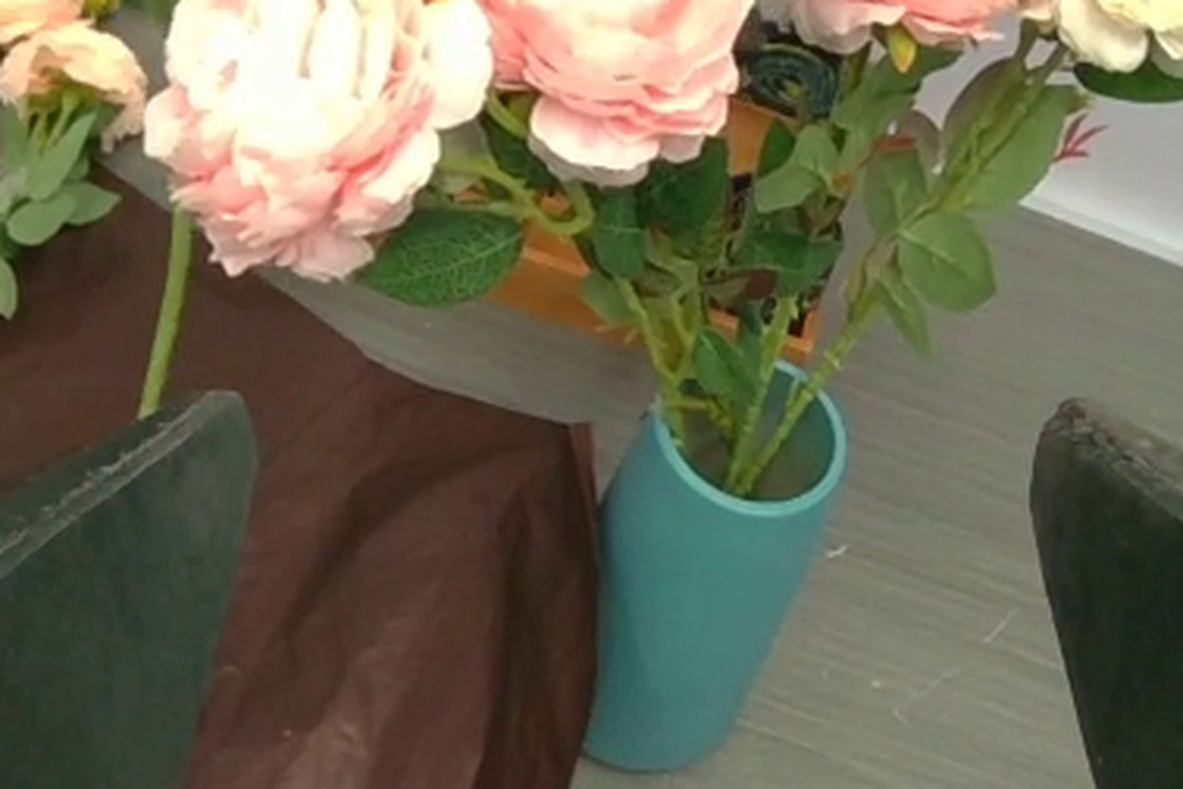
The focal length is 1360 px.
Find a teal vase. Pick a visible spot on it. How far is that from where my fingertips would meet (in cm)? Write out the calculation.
Where the fingertips would meet: at (628, 429), depth ≈ 14.9 cm
Teal vase: at (705, 552), depth ≈ 47.9 cm
Ahead = object depth - fingertip depth = 47.9 - 14.9 = 33.0 cm
Right of the fingertips ≈ 2.1 cm
Down from the fingertips ≈ 8.4 cm
Straight-line distance = √(ahead² + right² + down²) = √(33.0² + 2.1² + 8.4²) = 34.1 cm
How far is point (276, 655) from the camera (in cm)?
59.3
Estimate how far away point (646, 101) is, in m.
0.303
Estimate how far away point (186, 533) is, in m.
0.131
